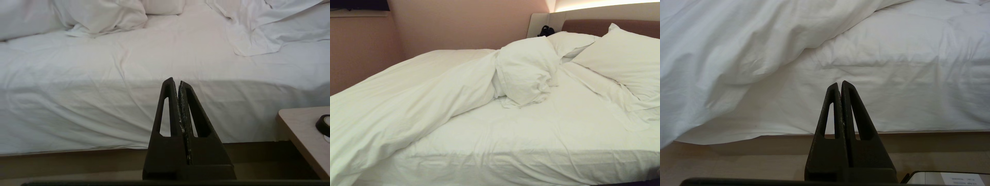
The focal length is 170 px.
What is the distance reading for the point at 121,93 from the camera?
405mm

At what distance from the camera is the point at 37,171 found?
2.629ft

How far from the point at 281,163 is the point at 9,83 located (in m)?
1.011

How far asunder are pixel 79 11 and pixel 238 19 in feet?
1.699

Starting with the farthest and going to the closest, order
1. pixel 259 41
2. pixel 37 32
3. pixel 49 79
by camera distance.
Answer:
pixel 37 32
pixel 259 41
pixel 49 79

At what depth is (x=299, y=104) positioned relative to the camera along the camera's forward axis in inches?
16.55

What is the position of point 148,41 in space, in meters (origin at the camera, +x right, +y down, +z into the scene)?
(-0.051, -0.156, 0.504)

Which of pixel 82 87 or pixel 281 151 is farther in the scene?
pixel 281 151

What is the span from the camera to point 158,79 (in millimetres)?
396

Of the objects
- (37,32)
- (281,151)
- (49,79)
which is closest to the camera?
(49,79)

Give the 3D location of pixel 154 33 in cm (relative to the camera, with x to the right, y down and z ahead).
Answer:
(-3.6, -19.8, 55.5)

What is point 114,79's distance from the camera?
0.399 meters

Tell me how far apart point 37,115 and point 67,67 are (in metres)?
0.152

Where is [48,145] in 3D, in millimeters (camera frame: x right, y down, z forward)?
(-342, 151, 487)

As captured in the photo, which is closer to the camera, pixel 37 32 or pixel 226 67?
pixel 226 67

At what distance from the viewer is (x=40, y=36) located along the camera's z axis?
0.558 metres

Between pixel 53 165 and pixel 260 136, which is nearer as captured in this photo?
pixel 260 136

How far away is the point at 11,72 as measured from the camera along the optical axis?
1.332 feet

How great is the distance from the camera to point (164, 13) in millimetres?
712

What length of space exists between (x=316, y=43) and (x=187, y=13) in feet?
1.526

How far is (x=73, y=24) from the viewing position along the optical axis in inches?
24.17

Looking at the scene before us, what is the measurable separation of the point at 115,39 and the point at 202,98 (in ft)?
1.060

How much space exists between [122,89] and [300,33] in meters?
0.492
